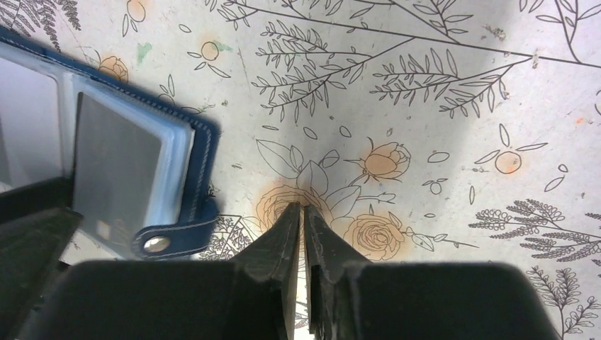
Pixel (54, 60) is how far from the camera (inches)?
6.3 inches
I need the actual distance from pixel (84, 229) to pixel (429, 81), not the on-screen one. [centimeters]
20.8 centimeters
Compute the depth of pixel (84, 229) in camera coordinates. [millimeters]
187 millimeters
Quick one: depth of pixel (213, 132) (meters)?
0.148 meters
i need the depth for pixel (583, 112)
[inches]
4.2 inches
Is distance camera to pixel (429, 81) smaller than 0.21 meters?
Yes
